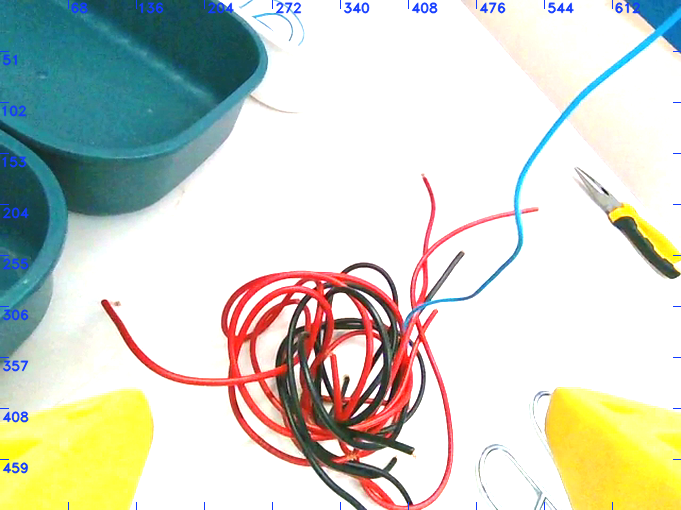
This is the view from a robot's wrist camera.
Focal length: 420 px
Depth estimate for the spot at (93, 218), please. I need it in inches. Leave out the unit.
9.0

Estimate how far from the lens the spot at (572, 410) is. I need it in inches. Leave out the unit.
3.3

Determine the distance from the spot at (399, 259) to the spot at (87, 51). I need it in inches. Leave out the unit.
10.3

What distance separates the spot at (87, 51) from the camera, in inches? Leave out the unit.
11.2

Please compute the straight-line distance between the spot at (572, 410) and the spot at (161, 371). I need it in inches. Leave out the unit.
6.4

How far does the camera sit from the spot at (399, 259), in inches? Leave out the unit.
12.2

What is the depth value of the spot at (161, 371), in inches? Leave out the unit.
7.2

